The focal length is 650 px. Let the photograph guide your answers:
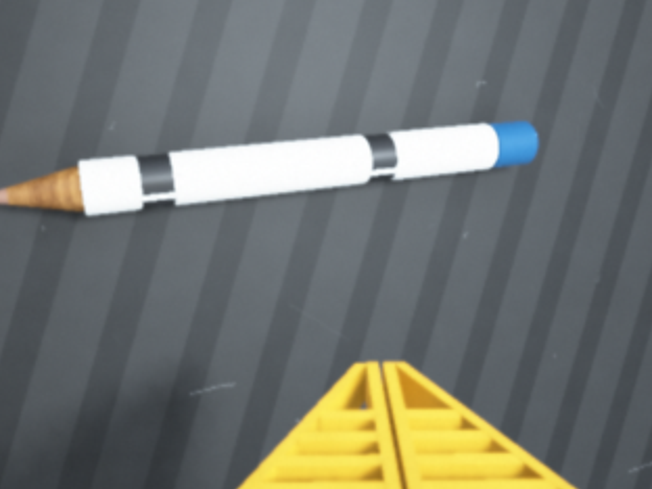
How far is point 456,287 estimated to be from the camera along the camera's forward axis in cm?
19.1

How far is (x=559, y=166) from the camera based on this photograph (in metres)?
0.199

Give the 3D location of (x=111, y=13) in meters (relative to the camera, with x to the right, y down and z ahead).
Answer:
(-0.049, -0.053, 0.149)

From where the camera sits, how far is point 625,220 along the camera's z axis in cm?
21.1

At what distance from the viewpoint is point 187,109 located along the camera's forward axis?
15.8 centimetres

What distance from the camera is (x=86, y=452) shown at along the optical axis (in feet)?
0.523

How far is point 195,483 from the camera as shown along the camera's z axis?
170mm

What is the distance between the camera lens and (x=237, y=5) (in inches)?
6.26

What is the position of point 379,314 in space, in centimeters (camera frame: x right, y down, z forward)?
(1.5, 1.9, 18.3)

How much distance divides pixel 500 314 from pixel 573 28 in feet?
0.289

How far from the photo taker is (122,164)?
14.4 cm
